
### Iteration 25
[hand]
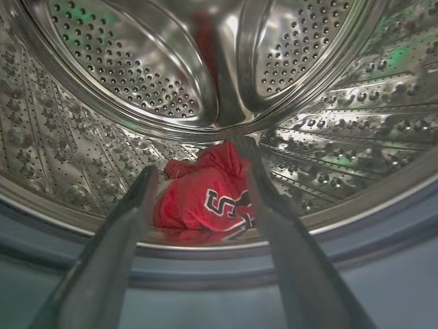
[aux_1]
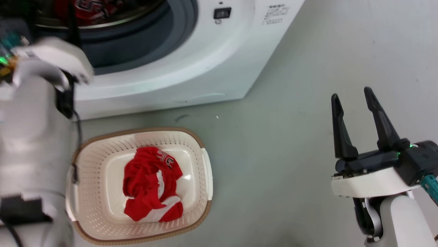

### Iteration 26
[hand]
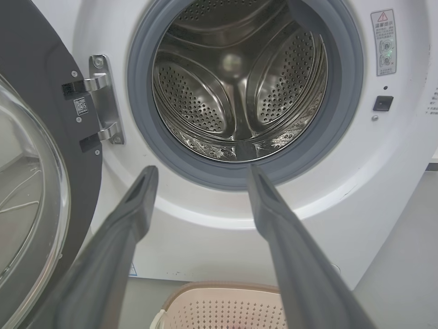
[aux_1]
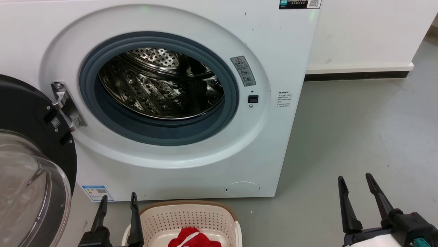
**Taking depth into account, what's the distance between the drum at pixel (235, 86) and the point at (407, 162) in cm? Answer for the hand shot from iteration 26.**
48.4

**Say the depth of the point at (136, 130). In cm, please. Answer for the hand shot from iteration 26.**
36.4

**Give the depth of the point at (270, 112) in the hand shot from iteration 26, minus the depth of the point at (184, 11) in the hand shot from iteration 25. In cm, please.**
42.4

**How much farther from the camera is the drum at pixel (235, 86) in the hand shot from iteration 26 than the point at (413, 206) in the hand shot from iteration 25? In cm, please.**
54.7

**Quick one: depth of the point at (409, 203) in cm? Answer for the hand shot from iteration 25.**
15.1

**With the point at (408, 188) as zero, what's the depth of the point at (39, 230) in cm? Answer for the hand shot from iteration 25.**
-3.4

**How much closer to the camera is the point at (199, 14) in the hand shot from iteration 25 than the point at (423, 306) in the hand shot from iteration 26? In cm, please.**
21.5

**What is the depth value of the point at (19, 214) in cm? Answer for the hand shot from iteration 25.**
11.4

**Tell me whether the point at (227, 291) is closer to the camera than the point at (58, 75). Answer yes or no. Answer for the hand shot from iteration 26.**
no

